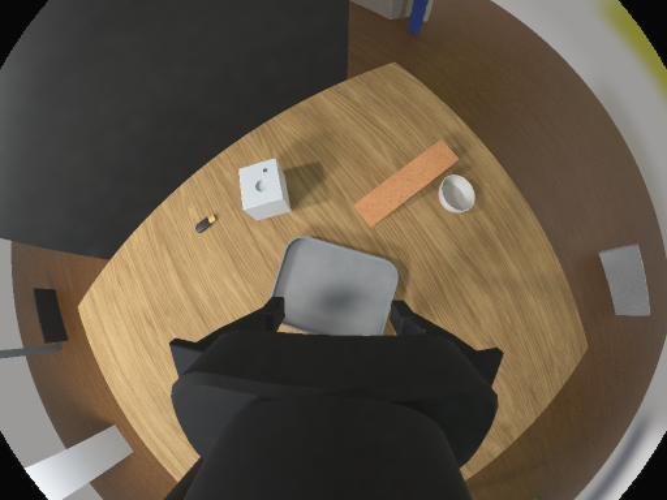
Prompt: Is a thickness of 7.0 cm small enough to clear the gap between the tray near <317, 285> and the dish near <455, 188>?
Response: Yes

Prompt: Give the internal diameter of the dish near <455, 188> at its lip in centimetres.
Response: 6.0

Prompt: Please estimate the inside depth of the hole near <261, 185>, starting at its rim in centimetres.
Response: 0.4

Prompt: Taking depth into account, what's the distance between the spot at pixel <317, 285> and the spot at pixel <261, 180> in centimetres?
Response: 17.0

